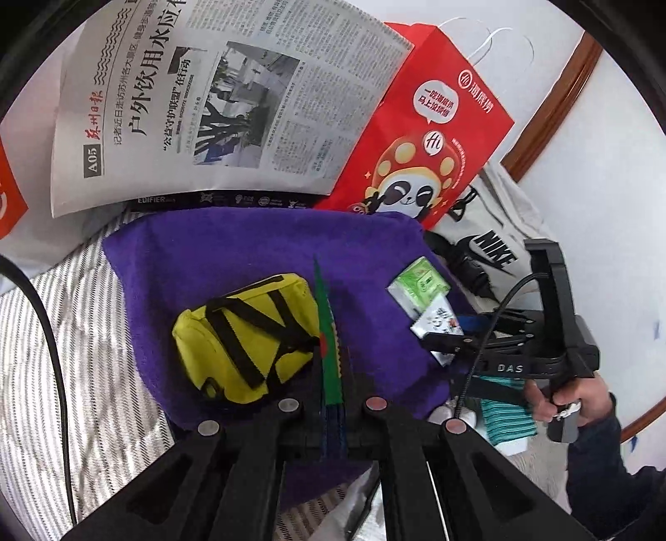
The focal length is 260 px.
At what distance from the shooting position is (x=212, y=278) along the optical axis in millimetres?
182

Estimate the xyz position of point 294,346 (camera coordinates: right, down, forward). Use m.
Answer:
(-0.022, 0.037, 0.159)

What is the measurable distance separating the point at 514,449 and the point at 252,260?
1.161ft

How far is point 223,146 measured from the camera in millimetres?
168

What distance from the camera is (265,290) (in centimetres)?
17.6

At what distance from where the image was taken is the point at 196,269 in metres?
0.175

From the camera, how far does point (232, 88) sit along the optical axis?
13.6 cm

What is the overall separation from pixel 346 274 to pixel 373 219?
0.088m

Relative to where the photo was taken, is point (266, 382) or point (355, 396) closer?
point (355, 396)

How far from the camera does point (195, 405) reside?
111 mm

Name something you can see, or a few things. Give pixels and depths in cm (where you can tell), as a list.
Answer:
- flat green packet [327,333]
- striped bedding [83,354]
- newspaper [208,104]: 13.6 cm
- green tissue pack [418,285]: 26.3 cm
- white fruit-print packet [437,327]: 24.9 cm
- red panda paper bag [425,137]: 25.1 cm

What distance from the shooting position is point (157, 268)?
146 mm

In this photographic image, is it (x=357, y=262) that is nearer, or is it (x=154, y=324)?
(x=154, y=324)

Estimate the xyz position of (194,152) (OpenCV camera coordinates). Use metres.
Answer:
(-0.103, -0.104, 0.155)

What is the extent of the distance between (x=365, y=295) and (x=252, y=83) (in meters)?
0.221

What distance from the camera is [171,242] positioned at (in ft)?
0.533

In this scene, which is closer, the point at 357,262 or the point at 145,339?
the point at 145,339

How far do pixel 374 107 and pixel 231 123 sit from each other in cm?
13.7
